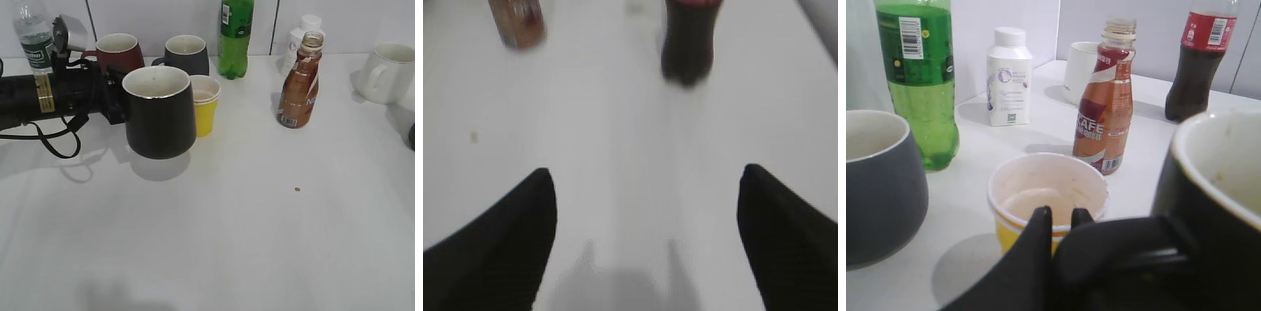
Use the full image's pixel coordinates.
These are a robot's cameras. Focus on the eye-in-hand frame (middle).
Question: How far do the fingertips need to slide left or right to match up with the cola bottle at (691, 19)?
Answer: 4.7 centimetres to the right, approximately.

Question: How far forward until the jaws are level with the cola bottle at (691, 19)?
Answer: 26.7 centimetres along the approach axis.

